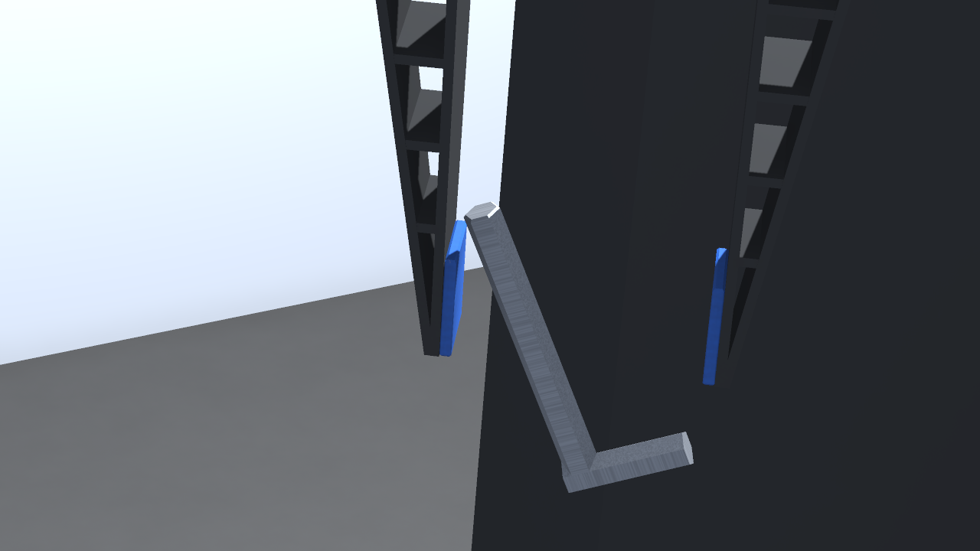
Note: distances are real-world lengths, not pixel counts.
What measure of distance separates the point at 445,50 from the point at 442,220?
37mm

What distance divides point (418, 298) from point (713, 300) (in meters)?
0.057

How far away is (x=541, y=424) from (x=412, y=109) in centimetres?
52.3

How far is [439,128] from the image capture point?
0.575 meters

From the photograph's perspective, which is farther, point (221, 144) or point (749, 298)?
point (221, 144)

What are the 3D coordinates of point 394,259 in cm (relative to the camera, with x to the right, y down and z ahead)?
(-9.4, -1.6, 301.2)

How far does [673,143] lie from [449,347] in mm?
429

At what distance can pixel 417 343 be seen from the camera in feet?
9.601

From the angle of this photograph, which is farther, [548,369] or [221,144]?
[221,144]

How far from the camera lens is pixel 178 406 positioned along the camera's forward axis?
2.791 meters

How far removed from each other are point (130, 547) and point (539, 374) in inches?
79.43

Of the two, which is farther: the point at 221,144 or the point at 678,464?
the point at 221,144

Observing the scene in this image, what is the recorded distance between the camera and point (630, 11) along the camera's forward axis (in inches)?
39.11

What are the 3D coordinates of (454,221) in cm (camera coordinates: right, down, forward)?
(-0.7, -1.1, 59.8)

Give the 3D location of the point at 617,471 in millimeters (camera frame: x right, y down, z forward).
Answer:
(26, 39, 610)

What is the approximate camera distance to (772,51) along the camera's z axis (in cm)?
57.1

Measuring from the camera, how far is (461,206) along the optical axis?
302.4 cm

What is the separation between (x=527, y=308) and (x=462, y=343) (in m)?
2.338

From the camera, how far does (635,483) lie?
1.077 m

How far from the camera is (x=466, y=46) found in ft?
1.911

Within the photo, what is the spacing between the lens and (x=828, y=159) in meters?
1.062
